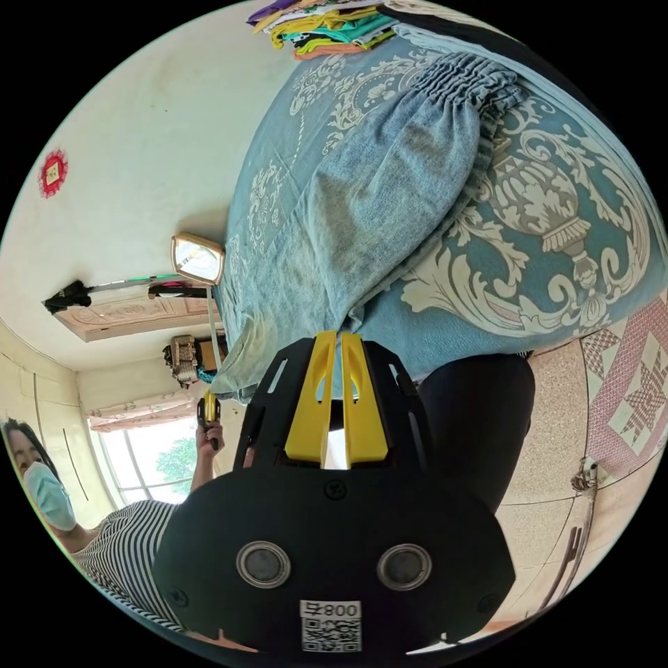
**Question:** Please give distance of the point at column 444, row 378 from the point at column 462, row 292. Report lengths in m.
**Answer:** 0.09 m

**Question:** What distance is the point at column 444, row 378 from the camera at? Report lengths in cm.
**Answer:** 18 cm

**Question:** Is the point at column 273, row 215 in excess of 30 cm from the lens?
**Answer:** Yep

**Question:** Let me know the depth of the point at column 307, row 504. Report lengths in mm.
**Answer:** 41 mm

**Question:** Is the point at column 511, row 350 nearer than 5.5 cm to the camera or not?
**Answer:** Nope

